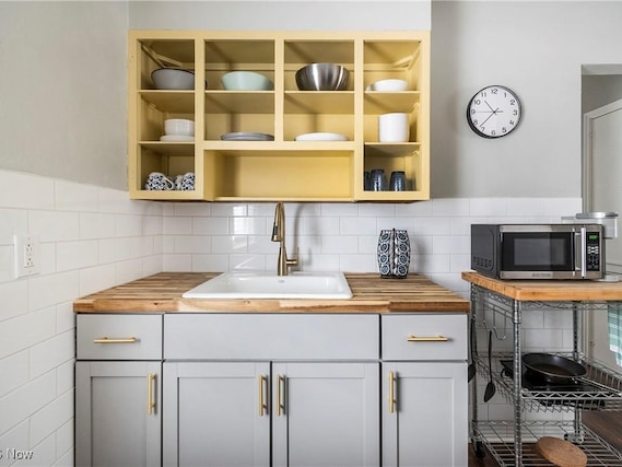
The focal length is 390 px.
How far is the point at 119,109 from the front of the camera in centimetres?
180

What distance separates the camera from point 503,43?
212cm

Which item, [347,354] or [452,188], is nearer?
[347,354]

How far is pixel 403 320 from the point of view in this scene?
1431 millimetres

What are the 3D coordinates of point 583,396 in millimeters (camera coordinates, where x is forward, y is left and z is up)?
(1593, -1147, -687)

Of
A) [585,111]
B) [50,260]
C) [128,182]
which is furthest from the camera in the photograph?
[585,111]

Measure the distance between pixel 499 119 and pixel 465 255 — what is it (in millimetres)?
770

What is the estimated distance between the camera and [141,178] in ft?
6.20

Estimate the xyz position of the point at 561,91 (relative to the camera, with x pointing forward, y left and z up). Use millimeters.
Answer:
(2101, -1390, 788)

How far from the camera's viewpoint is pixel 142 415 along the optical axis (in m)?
1.44

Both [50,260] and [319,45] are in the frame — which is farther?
[319,45]

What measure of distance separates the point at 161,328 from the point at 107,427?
411 mm

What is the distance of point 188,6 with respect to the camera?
1866 millimetres

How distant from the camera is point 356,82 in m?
1.82

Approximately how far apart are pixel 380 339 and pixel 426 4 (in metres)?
1.56

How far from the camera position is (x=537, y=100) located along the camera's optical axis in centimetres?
211

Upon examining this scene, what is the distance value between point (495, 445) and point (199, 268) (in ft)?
6.18

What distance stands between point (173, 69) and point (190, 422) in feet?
5.15

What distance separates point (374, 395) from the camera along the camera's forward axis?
4.67 feet

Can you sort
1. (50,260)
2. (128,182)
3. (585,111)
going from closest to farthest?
(50,260) → (128,182) → (585,111)

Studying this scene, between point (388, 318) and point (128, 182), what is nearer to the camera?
point (388, 318)

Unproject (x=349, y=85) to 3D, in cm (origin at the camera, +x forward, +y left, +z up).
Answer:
(200, -20, 77)

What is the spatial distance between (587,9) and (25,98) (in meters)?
2.70
